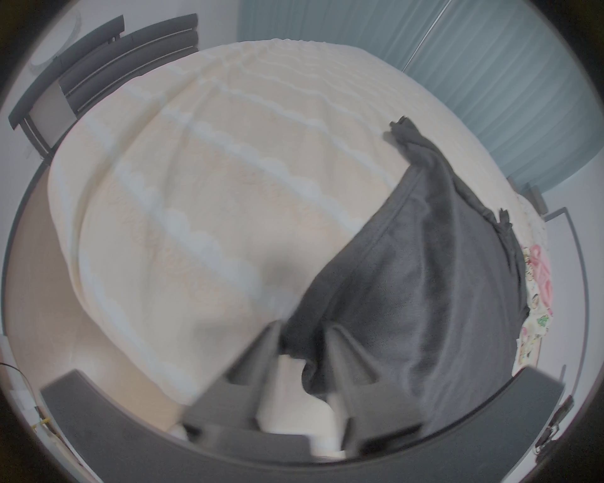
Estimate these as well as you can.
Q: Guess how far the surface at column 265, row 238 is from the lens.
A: 99 mm.
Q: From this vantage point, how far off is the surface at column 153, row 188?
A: 89 mm.
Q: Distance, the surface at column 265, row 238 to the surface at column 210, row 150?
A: 87 mm.
